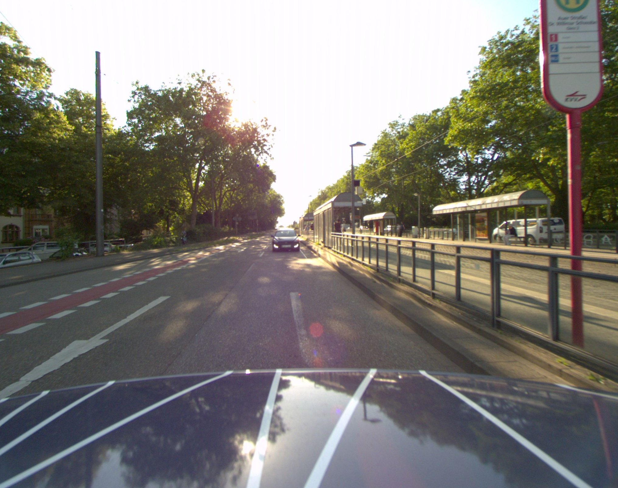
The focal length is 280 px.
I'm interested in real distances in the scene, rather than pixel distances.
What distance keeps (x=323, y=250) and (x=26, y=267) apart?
48.0 ft

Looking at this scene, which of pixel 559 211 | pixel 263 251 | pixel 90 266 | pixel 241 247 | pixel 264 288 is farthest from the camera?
pixel 559 211

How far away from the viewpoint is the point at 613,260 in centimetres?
1157

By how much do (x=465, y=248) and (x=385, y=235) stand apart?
2019 cm

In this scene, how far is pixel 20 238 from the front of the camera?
106 feet

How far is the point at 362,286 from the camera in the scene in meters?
7.36

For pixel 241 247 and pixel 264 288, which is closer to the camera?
pixel 264 288

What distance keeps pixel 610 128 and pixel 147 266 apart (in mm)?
31291

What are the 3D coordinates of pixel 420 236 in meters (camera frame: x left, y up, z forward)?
(-11.18, 0.85, 30.00)

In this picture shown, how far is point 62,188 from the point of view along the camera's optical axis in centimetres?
2315

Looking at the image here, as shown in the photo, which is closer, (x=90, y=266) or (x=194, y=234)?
(x=90, y=266)

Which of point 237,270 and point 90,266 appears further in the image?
point 90,266

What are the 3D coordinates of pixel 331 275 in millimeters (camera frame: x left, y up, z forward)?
(-720, -1056, 9809)

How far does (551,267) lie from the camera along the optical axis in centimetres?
1181

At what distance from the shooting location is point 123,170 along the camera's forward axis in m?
25.2

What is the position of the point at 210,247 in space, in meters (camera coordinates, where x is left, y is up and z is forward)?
(9.02, -0.35, 24.28)

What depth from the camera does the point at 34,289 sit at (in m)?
7.92

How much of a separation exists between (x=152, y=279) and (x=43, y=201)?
19.5 meters

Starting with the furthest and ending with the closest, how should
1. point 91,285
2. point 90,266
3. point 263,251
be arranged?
point 263,251 → point 90,266 → point 91,285

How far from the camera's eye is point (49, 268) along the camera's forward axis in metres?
11.2

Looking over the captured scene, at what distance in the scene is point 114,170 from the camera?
2570cm

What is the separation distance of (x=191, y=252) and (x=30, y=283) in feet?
37.0

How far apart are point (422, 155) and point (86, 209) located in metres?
39.7
